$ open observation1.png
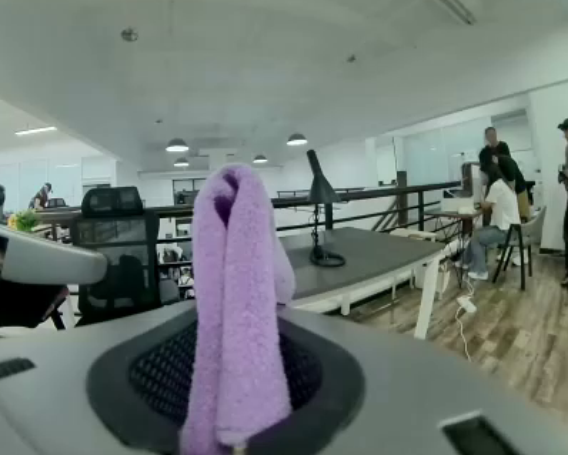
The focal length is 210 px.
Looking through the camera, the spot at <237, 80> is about 346cm away.
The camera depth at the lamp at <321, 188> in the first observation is 92cm.
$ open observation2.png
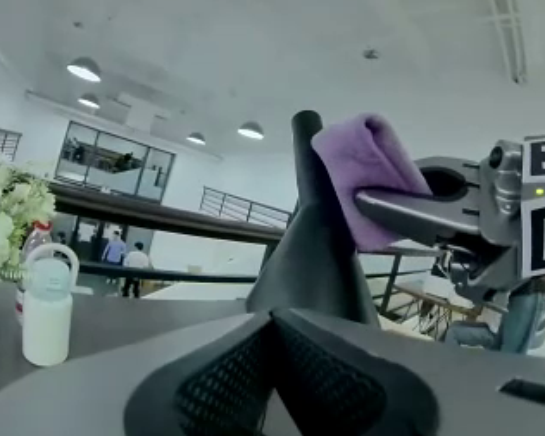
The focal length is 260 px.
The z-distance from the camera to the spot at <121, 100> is 499cm.
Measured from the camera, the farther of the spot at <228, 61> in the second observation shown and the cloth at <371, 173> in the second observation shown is the spot at <228, 61> in the second observation shown.
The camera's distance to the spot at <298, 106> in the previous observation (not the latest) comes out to 492cm.
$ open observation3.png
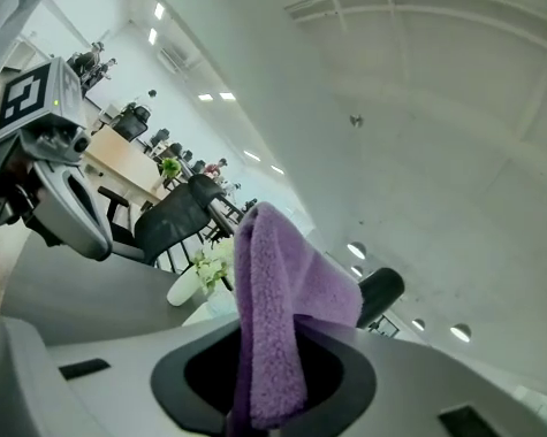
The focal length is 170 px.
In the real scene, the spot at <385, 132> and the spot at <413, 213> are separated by 171cm, point to point.
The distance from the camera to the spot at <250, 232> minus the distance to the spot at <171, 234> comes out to -84cm.
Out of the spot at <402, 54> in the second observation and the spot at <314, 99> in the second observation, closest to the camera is the spot at <402, 54> in the second observation.
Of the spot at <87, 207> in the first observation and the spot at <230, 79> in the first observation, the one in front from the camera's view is the spot at <87, 207> in the first observation.
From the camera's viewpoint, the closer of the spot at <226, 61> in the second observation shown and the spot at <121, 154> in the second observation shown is the spot at <226, 61> in the second observation shown.
